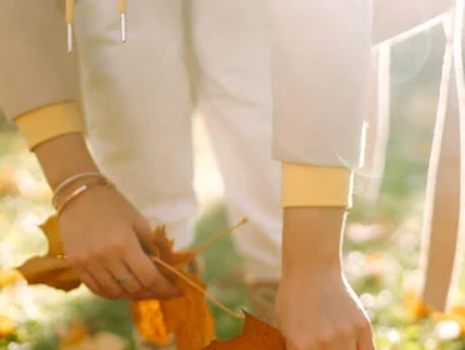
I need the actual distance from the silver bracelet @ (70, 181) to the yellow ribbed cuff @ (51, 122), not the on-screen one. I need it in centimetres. 7.3 centimetres or so.
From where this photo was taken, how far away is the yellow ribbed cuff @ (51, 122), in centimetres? 115.2 centimetres, roughly.
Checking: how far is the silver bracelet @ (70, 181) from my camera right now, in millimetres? It's 1139 millimetres away.
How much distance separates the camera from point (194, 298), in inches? 45.7 inches, roughly.
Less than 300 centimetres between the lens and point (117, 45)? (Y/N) Y
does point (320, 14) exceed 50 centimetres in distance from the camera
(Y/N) Y
